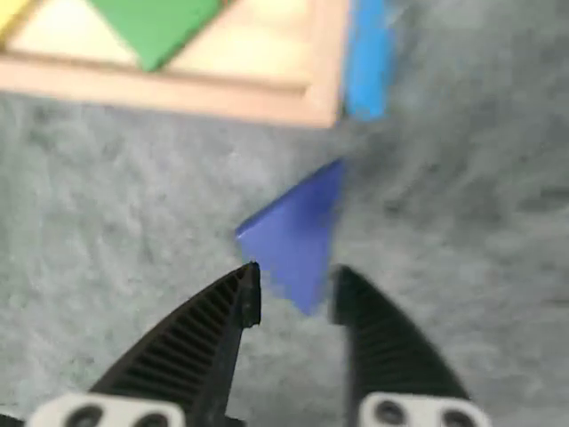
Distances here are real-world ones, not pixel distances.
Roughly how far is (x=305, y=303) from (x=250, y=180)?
5.6cm

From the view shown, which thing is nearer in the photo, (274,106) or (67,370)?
(274,106)

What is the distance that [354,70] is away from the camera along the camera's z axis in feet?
0.369

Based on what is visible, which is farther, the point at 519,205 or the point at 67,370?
the point at 67,370

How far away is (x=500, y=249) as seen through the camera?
0.155 metres

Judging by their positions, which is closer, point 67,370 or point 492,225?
point 492,225

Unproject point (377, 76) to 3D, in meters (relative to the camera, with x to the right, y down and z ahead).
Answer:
(0.023, -0.037, 0.108)

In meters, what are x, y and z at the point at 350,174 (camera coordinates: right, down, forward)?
(0.021, -0.014, 0.144)

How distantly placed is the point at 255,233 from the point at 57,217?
3.01 inches

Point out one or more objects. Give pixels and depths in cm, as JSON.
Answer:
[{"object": "dark blue triangle", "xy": [298, 236], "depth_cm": 15.0}]

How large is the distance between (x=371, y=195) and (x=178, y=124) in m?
0.073

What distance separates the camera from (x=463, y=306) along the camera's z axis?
0.166 meters

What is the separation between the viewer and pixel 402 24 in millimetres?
125

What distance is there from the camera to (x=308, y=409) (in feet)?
0.633

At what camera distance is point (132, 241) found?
0.157 metres

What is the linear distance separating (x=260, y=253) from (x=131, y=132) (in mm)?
63

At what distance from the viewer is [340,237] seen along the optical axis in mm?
154

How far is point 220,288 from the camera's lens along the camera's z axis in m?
0.113
